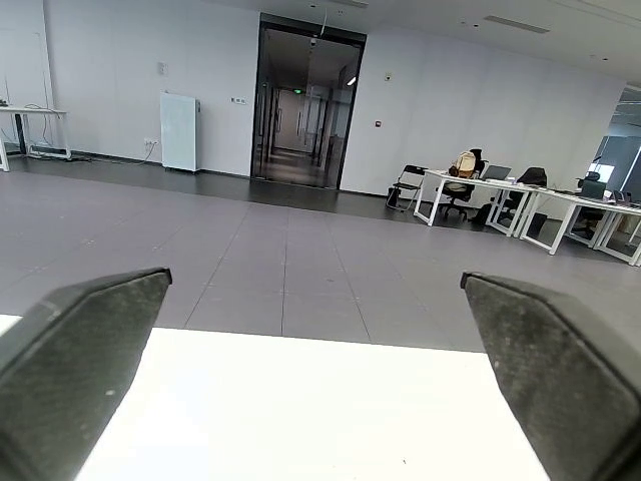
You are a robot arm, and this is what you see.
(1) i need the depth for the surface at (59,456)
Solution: 2.2 in, roughly.
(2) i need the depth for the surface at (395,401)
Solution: 13.7 in, roughly.
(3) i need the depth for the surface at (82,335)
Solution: 2.5 in, roughly.
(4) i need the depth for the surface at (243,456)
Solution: 10.6 in, roughly.
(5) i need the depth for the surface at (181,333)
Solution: 15.7 in, roughly.
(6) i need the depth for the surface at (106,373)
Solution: 2.8 in, roughly.
